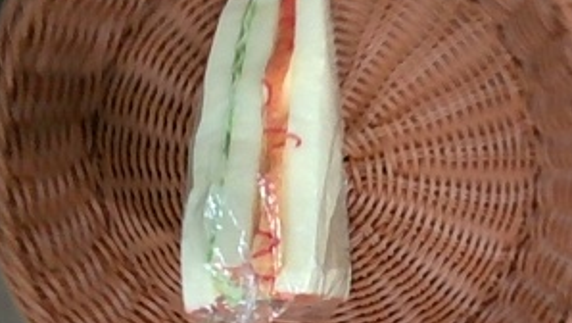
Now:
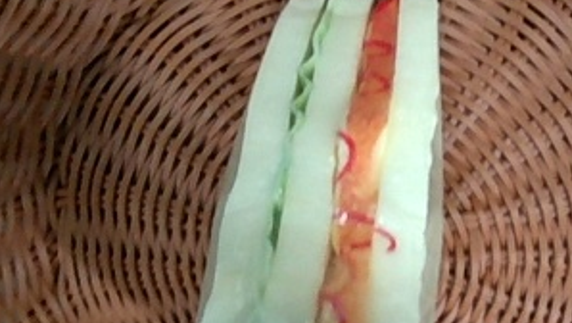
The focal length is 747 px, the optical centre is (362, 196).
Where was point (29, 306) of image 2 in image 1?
[93, 243]
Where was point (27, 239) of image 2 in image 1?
[84, 196]
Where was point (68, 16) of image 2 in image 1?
[85, 37]
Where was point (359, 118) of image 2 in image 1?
[273, 68]
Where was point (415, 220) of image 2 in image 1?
[313, 125]
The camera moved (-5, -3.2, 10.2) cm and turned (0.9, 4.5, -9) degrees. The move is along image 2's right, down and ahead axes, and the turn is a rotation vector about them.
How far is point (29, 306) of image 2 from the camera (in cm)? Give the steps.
Same point in image 1: (93, 243)
Lens distortion: small
Without the rotation = (93, 243) rotated by (-0.9, -4.5, 9) degrees = (19, 208)
Parallax in y = 208 - 306 = -98 px
Pixels from centre = 208 - 196 = 12 px
Depth = (focal length * move down - pixels from centre * move ahead) / parallax = (747 * (-3.2) - 12 * 10.2) / (-98) = (-2390.4 - 122.4) / (-98) = -2512.8 / (-98) = 25.6 cm
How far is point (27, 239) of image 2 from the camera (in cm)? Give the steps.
Same point in image 1: (84, 196)
Lens distortion: small
Without the rotation = (84, 196) rotated by (-0.9, -4.5, 9) degrees = (18, 158)
Parallax in y = 158 - 239 = -81 px
Pixels from centre = 158 - 196 = -38 px
Depth = (focal length * move down - pixels from centre * move ahead) / parallax = (747 * (-3.2) - (-38) * 10.2) / (-81) = (-2390.4 - (-387.6)) / (-81) = -2002.8 / (-81) = 24.7 cm
